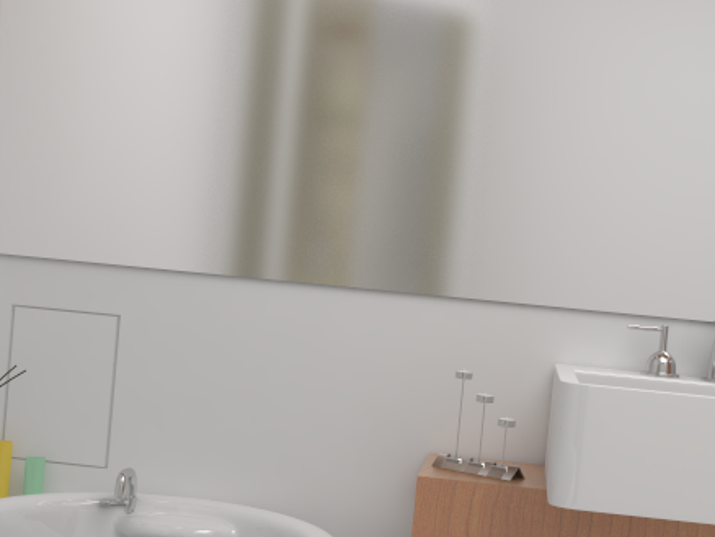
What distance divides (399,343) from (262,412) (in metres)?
0.33

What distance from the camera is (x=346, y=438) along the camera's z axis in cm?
307

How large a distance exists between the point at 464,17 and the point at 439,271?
533mm

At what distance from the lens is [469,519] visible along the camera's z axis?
2683mm

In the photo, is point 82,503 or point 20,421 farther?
point 20,421

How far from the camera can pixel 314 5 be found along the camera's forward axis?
10.1 ft

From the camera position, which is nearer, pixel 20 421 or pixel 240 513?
pixel 240 513

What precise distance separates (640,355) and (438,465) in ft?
1.66

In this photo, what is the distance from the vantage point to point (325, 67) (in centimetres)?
307

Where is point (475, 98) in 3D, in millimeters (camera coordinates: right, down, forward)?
(248, -354, 3037)

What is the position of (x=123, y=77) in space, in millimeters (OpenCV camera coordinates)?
(-498, -406, 3124)

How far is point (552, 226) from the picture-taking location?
302cm

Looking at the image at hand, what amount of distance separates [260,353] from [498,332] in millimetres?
510

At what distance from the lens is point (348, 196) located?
3.07m

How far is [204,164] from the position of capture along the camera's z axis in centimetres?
310

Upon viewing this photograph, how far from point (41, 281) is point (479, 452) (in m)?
1.03

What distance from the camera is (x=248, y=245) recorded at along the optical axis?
3.09 m

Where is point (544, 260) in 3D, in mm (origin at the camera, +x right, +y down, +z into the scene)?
(391, -17, 3018)

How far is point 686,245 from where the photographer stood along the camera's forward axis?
118 inches

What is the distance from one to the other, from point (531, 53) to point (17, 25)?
3.61ft
